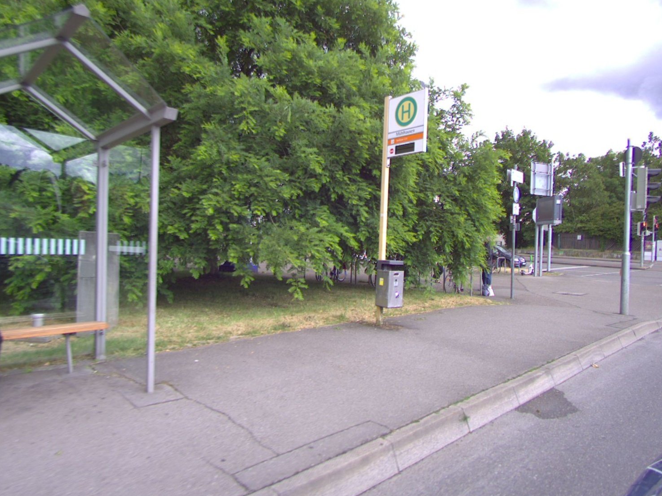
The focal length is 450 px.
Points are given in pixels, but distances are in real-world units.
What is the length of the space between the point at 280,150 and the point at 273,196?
1819 mm

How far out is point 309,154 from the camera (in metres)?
7.50

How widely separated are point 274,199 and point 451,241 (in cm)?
478

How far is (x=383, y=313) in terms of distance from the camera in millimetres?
8080

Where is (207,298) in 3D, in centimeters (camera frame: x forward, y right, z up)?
(937, -263, -105)

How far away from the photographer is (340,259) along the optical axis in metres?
8.60

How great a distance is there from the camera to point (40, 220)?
6.49 meters

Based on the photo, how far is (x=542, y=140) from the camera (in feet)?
191

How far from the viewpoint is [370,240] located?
8.78 metres

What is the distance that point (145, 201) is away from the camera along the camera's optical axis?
286 inches

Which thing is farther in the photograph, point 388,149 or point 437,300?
point 437,300

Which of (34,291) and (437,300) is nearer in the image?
(34,291)

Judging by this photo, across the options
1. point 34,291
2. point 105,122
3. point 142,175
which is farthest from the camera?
point 142,175

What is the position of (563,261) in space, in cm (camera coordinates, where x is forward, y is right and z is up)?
(3599, 1806, -106)

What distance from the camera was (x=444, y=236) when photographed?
10.3m

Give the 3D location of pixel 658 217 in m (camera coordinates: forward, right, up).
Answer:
(40.67, 28.34, 2.56)

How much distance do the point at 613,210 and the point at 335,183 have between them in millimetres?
47503

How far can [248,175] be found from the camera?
7.21 meters

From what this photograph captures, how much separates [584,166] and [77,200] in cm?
5415

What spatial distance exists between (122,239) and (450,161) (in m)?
7.85

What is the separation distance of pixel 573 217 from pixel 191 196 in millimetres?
49691

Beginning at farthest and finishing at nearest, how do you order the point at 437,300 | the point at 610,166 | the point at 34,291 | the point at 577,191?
the point at 610,166, the point at 577,191, the point at 437,300, the point at 34,291

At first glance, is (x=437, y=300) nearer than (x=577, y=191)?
Yes
